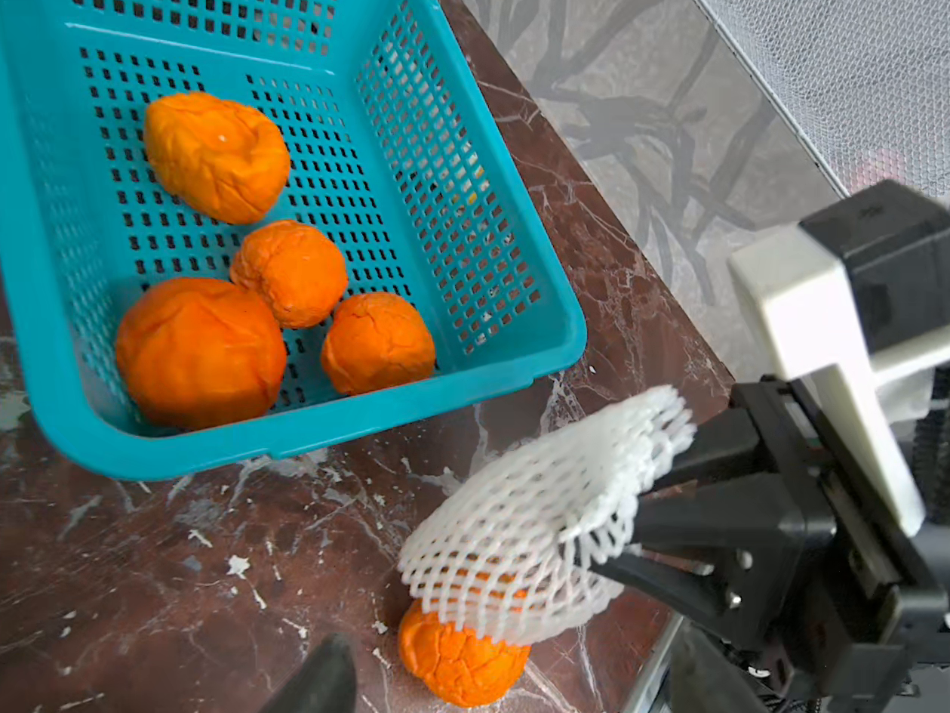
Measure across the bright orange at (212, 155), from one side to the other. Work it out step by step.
True span ≈ 6.4 cm
Edges: (195, 209), (231, 101)
Apparent span = √((231 − 195)² + (209 − 101)²) = 114 px
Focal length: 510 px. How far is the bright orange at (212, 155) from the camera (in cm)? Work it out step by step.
Distance = focal length × true span / apparent span = 510 × 6.4 / 114 = 28.6 cm
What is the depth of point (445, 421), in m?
0.364
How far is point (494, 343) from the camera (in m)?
0.361
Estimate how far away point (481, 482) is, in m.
0.203
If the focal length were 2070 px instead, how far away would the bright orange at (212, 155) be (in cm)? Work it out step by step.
Distance = focal length × true span / apparent span = 2070 × 6.4 / 114 = 116.2 cm
